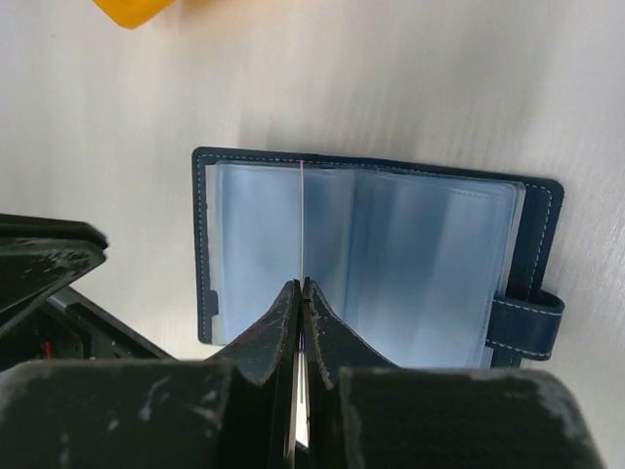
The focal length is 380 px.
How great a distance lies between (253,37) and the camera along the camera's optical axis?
0.653 feet

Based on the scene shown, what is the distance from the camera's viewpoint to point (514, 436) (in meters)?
0.030

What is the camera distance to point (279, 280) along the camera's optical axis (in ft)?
0.619

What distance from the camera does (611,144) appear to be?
0.421 feet

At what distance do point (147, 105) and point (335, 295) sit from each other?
18.2 cm

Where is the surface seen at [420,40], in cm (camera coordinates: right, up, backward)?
(4.4, 8.1, -15.5)

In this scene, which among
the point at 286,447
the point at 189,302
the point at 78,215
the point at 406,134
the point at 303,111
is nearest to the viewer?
the point at 286,447

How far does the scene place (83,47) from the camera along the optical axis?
0.927 feet

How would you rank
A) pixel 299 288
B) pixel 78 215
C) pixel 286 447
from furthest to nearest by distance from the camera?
pixel 78 215, pixel 299 288, pixel 286 447

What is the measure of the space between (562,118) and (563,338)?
83mm

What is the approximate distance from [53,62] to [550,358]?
0.394m

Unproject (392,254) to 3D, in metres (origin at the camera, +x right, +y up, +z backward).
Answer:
(0.036, -0.007, -0.171)

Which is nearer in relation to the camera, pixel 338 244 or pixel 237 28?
pixel 338 244

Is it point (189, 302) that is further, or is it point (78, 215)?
point (78, 215)

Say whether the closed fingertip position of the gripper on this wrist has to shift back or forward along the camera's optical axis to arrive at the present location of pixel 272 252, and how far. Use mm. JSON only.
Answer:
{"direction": "forward", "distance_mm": 37}

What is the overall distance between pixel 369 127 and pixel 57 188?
309 millimetres

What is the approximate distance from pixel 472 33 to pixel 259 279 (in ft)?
0.464

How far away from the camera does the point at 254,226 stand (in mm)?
186

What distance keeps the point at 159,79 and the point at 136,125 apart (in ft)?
0.132

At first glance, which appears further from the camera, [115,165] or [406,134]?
[115,165]

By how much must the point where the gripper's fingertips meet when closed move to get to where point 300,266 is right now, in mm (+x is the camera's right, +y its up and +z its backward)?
(-2, 7, -33)

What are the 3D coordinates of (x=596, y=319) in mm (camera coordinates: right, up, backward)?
(105, -30, -140)

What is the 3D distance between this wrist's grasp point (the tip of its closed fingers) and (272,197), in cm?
5.0

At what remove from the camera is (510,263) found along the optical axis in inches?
5.88

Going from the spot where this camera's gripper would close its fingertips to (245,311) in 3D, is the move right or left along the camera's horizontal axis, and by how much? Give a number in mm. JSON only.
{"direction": "left", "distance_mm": 32}

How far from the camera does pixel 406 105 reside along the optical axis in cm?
16.3

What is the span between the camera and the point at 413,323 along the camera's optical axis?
17.3 cm
